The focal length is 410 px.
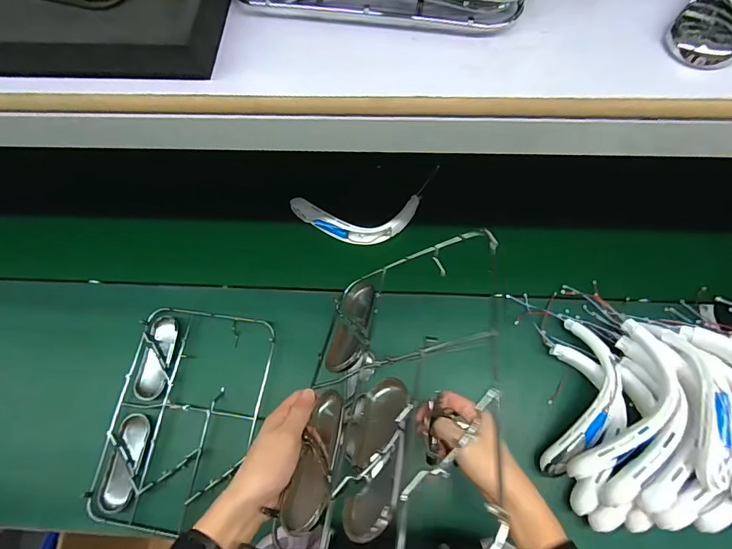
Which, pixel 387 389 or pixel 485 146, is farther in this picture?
pixel 485 146

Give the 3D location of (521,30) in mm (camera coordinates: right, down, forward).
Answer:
(119, -188, 312)

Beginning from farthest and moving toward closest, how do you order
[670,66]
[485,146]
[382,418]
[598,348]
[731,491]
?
[485,146], [598,348], [731,491], [382,418], [670,66]

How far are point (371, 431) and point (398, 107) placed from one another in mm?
286

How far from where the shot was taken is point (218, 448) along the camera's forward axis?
26.48 inches

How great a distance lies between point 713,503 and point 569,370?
22.4cm

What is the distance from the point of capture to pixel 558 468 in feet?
1.91

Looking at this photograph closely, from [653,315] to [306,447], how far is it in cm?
63.9

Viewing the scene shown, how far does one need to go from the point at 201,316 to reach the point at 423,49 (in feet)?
1.88

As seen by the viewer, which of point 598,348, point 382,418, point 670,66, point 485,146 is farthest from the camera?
point 485,146

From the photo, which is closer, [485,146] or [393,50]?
[393,50]

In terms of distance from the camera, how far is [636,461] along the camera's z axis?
0.55 meters

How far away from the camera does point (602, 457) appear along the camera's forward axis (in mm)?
544

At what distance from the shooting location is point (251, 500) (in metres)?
0.37

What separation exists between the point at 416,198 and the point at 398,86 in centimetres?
46.4

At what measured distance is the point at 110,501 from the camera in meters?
0.61

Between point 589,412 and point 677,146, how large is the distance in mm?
441

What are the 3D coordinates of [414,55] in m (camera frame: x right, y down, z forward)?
(0.037, -0.168, 0.311)

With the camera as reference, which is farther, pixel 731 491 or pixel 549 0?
pixel 731 491

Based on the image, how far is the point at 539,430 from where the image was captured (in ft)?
2.08

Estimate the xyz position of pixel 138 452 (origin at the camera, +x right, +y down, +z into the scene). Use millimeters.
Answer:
(-360, 282, 644)

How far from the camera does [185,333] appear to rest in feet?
2.27

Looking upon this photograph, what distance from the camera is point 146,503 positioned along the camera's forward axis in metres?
0.61
